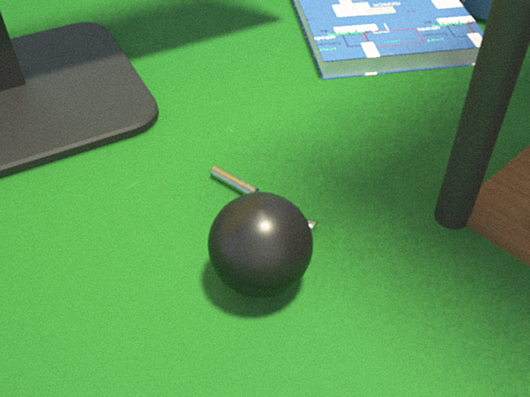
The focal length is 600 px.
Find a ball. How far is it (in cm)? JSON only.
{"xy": [260, 244], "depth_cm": 29.3}
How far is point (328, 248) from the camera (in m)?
0.356
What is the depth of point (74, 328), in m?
0.318
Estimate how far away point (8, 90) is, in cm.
45.8
